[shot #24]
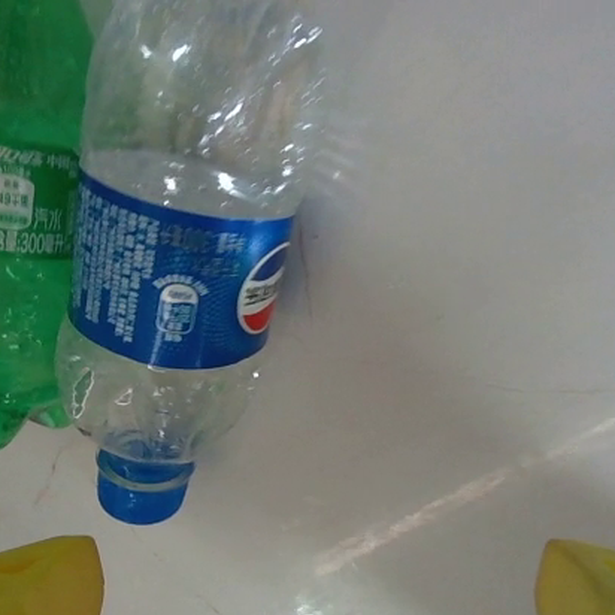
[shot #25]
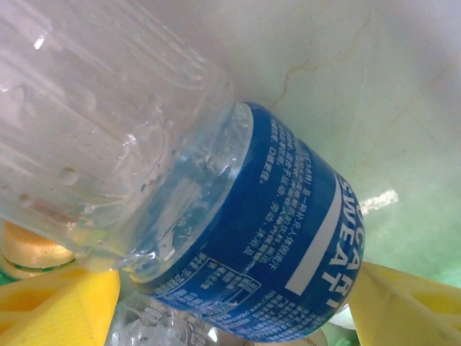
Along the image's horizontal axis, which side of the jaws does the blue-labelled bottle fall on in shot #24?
left
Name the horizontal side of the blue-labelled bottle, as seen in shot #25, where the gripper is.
right
